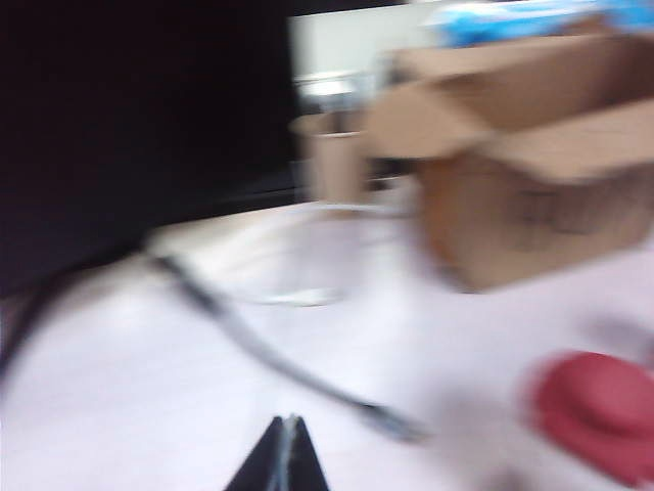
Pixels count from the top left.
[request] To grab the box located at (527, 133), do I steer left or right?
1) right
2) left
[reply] 1)
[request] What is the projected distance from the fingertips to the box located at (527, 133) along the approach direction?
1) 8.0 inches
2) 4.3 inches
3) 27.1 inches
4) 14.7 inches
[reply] 1)
